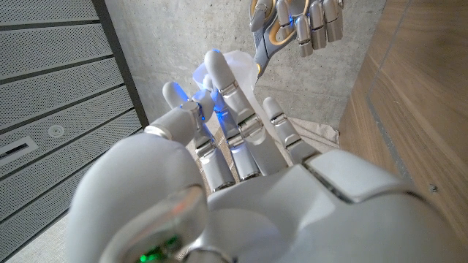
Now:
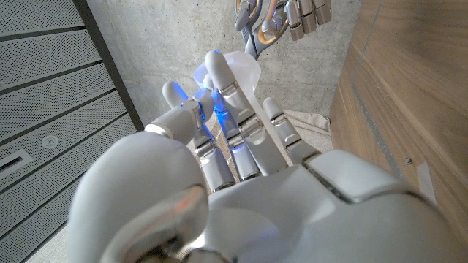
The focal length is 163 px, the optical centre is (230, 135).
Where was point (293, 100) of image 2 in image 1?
[302, 109]
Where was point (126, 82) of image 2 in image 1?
[135, 77]
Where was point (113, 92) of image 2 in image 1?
[122, 87]
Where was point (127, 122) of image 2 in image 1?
[133, 117]
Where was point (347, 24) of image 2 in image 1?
[364, 34]
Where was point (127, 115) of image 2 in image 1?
[134, 111]
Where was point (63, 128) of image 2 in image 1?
[70, 119]
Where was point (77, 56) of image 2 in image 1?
[90, 49]
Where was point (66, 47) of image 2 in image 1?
[79, 39]
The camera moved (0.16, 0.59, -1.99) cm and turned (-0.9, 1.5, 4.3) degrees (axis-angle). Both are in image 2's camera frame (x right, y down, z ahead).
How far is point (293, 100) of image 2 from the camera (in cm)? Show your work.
Same point in image 1: (302, 109)
Lens distortion: small
With the camera's turn undone = (302, 109) rotated by (0.9, -1.5, -4.3) degrees = (295, 102)
Parallax in x = 295 − 293 = 2 px, too small to triangulate
Depth ≈ 93.0 cm
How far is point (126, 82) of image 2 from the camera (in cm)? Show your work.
Same point in image 1: (135, 77)
Lens distortion: small
With the camera's turn undone = (135, 77) rotated by (0.9, -1.5, -4.3) degrees = (124, 81)
Parallax in x = 124 − 126 = -2 px, too small to triangulate
Depth ≈ 132.6 cm
